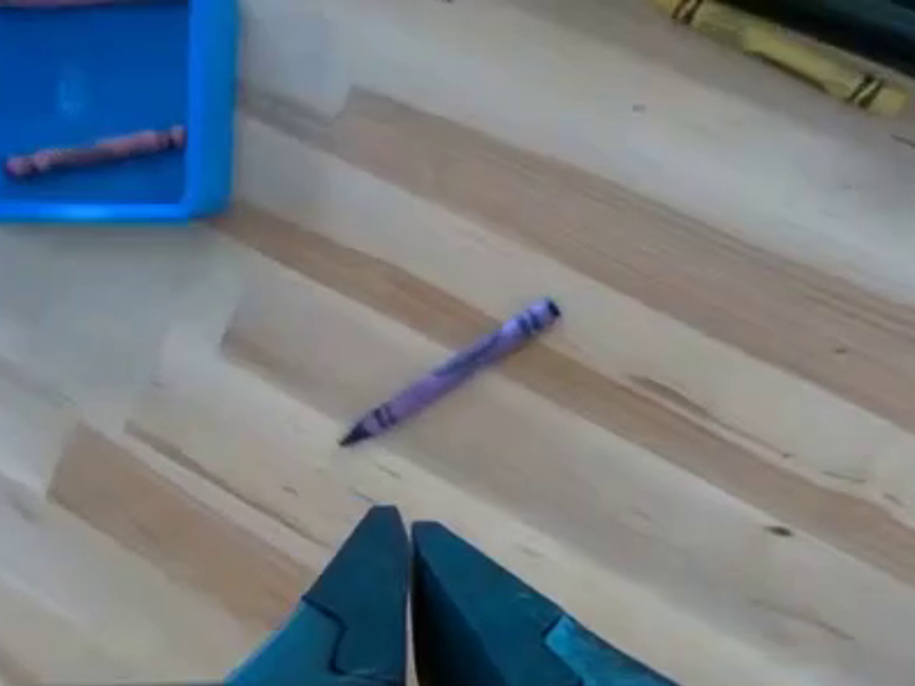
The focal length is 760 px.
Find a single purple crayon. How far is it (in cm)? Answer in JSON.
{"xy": [452, 369], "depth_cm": 27.6}
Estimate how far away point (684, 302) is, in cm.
25.6
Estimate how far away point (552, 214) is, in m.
0.26
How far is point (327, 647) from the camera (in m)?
0.07
